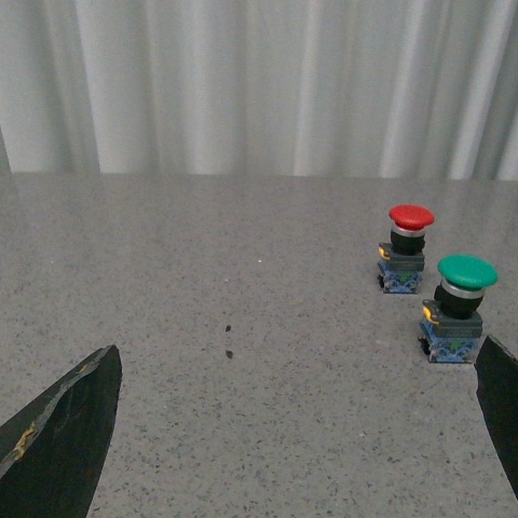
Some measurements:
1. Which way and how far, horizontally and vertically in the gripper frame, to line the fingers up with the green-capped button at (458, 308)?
The gripper should go 5.3 inches right and 4.1 inches down.
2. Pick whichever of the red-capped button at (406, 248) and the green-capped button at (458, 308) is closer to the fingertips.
Should be the green-capped button.
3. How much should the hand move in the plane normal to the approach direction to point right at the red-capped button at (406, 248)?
To center the red-capped button at (406, 248) on the tool axis, the gripper moves 5.1 inches right and 4.3 inches down.
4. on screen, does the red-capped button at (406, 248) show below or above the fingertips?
In the 2D image, the red-capped button at (406, 248) is above the fingertips.
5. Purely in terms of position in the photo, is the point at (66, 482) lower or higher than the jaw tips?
In the photo, the point at (66, 482) appears lower than the jaw tips.
